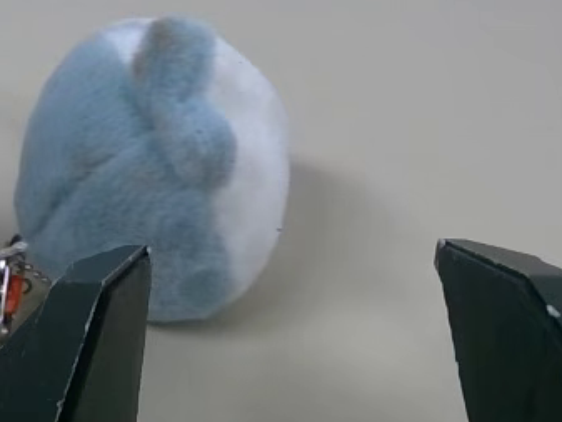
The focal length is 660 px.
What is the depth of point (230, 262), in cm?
15.5
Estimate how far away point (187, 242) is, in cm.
14.8
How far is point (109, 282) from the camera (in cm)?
8.1
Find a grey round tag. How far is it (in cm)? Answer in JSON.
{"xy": [152, 172], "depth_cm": 14.1}
